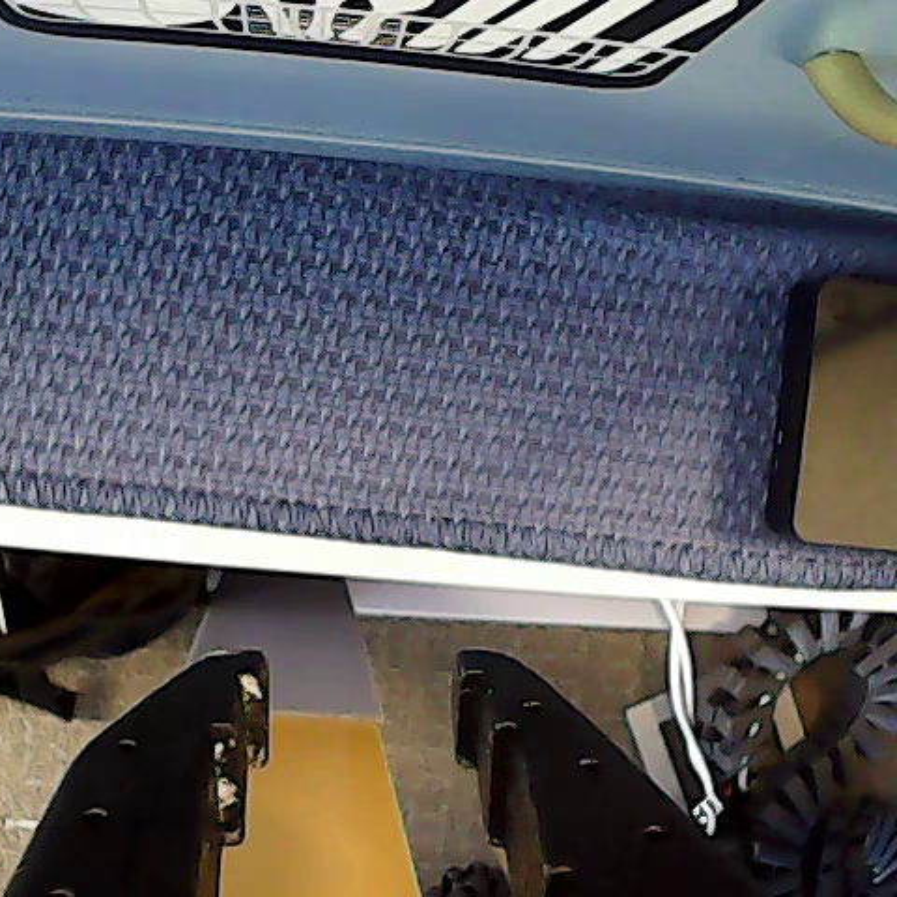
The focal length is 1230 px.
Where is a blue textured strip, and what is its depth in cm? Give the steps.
Pixel: (238, 337)
Opposite edges: (280, 529), (319, 159)
Apparent span = √((319 - 280)² + (529 - 159)²) = 372 px
Physical span ≈ 10.5 cm
Depth = focal length × physical span / apparent span = 1230 × 10.5 / 372 = 34.7 cm
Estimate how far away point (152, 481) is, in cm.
35.1
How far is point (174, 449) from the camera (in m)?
0.35
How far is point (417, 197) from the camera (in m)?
0.34
